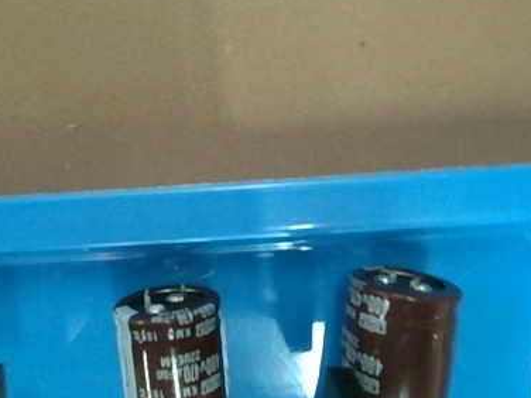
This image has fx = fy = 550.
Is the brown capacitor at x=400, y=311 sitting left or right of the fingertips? Looks like right.
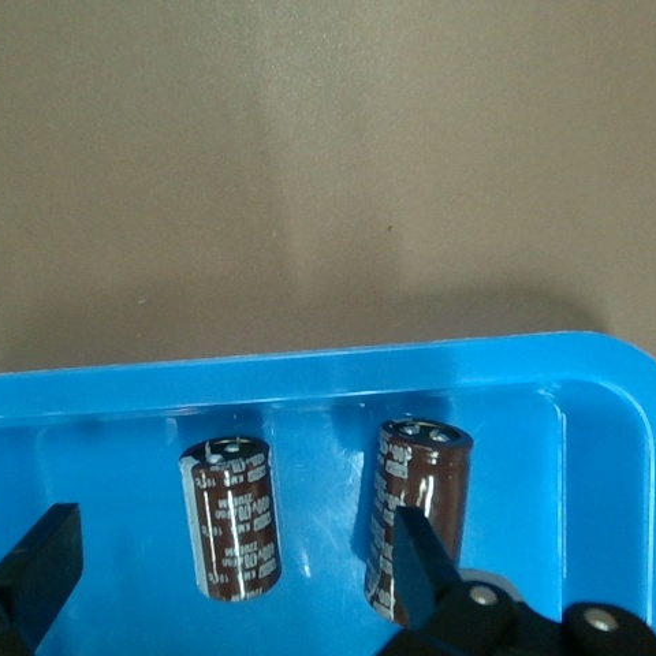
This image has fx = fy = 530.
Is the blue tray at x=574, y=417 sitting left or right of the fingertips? Looks like right.
